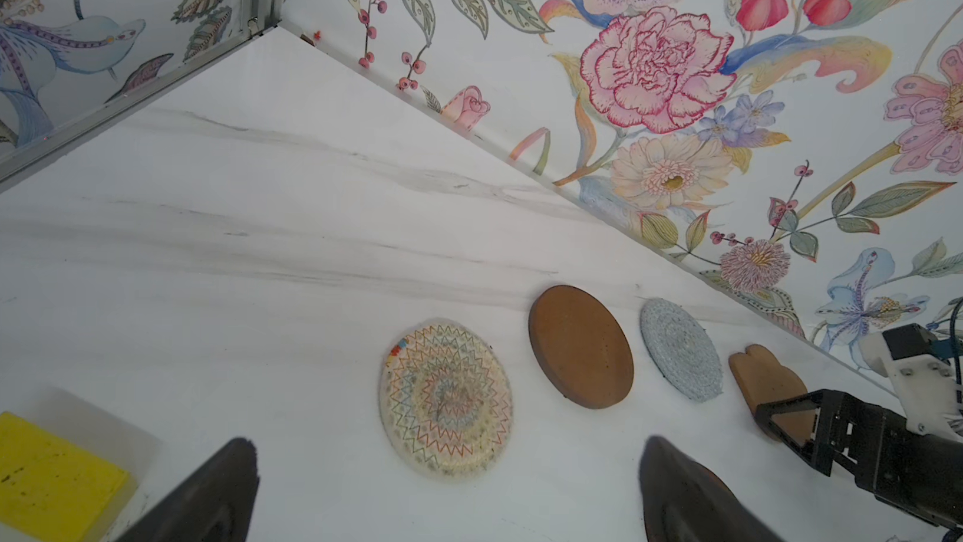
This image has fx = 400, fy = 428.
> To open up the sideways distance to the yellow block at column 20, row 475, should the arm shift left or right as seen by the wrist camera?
right
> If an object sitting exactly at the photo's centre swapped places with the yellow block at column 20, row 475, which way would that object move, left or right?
left
